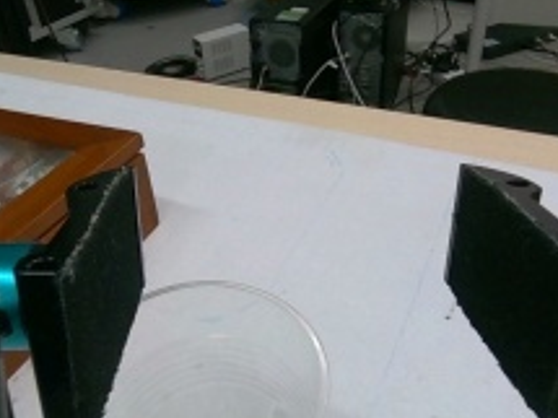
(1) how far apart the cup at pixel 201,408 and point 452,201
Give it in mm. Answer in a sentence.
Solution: The real-world distance between the cup at pixel 201,408 and point 452,201 is approximately 222 mm.
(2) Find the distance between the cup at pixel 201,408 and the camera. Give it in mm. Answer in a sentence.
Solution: The camera sees the cup at pixel 201,408 at a depth of 184 mm.
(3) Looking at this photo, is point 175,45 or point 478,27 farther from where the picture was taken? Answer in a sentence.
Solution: Of point 175,45 and point 478,27, the one with the larger depth is point 175,45.
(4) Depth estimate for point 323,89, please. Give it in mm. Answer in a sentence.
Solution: Point 323,89 lies at roughly 1723 mm from the camera.
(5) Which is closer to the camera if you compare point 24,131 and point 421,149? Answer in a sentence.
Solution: Comparing point 24,131 with point 421,149, the nearer to the camera is point 24,131.
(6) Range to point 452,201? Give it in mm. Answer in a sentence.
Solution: Measured from the camera, point 452,201 is 349 mm away.
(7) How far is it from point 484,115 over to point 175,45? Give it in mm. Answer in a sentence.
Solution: Point 484,115 and point 175,45 are 1766 mm apart.
